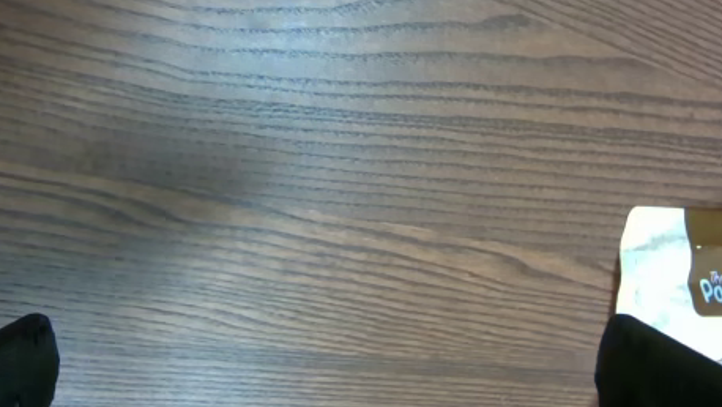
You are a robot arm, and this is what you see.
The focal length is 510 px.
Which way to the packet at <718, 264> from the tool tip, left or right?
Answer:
Right
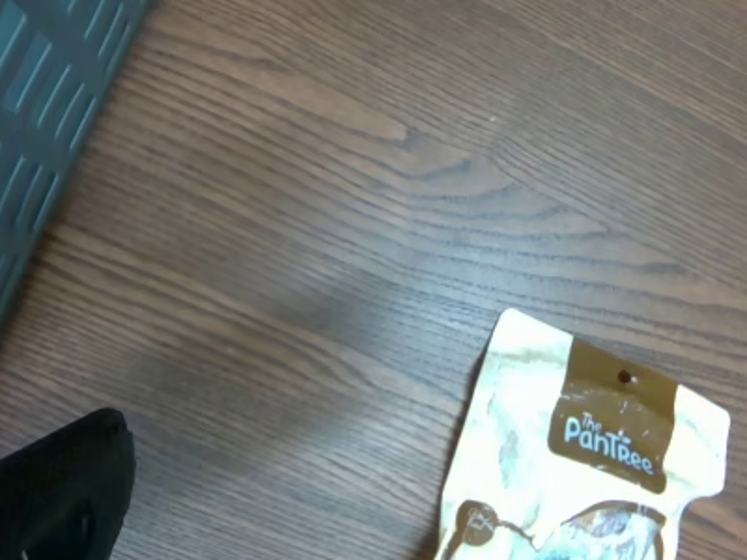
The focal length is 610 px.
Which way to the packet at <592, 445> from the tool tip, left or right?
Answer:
Right
